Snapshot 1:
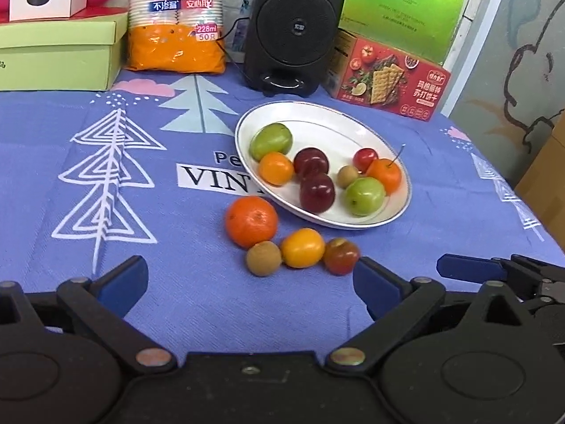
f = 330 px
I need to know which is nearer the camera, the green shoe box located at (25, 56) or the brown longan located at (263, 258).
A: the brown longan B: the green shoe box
A
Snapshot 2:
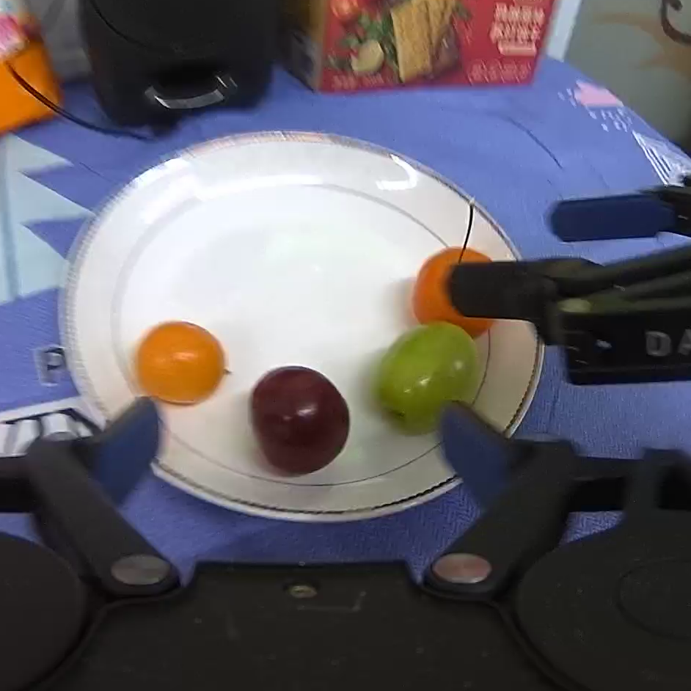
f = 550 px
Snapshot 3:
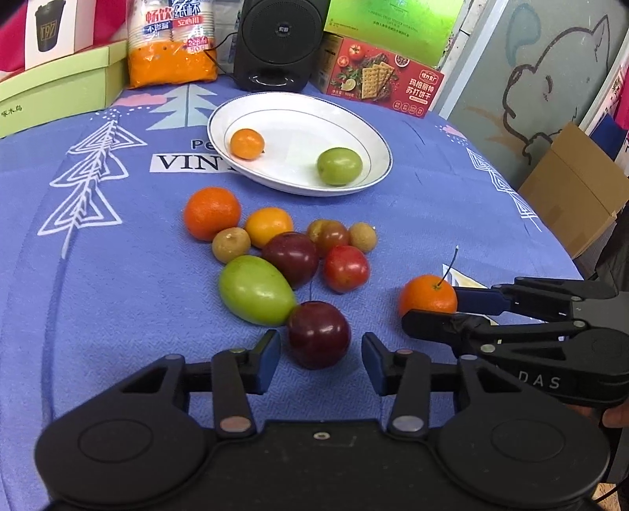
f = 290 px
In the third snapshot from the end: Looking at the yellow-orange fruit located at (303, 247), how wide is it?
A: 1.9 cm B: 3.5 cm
B
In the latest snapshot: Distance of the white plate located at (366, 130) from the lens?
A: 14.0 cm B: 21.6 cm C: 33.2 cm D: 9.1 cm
C
